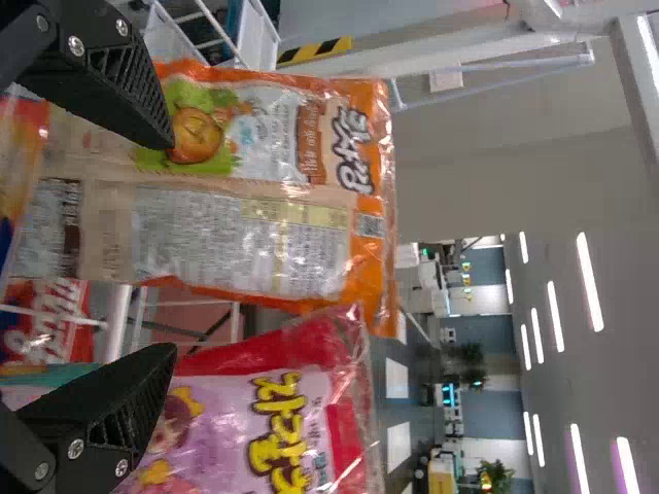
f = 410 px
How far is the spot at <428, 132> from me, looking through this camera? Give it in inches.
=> 57.1 inches.
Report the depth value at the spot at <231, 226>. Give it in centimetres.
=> 21.2 centimetres.
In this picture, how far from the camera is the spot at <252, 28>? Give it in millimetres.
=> 1563 millimetres.
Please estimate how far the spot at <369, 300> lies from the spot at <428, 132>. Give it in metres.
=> 1.333 metres.
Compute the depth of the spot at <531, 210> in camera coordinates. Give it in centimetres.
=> 175.1 centimetres.
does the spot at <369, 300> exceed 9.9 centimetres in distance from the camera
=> Yes.
